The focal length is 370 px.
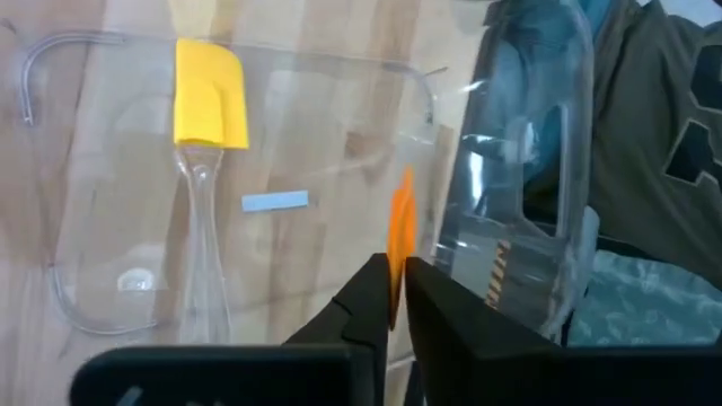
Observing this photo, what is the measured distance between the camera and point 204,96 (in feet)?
0.544

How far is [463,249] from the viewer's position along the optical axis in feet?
0.856

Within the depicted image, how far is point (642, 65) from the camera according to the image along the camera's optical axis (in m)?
0.550

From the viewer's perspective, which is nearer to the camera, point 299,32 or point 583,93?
point 583,93

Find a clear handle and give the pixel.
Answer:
(202, 214)

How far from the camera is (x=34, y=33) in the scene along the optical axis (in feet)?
0.503

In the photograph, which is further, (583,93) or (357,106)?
(357,106)

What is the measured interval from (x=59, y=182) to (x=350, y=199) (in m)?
0.151

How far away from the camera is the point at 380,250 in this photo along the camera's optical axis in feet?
0.857

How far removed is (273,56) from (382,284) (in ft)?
0.549

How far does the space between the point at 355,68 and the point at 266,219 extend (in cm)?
11.0

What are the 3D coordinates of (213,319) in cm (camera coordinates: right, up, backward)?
(-8.6, -6.5, -20.7)

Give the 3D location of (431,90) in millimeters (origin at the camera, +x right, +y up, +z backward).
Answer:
(49, 84, -266)

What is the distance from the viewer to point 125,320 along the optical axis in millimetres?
185

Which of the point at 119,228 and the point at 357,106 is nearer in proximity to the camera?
the point at 119,228

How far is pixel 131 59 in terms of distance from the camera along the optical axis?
17.1cm

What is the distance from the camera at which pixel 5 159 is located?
154mm

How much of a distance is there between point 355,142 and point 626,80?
54.0 centimetres
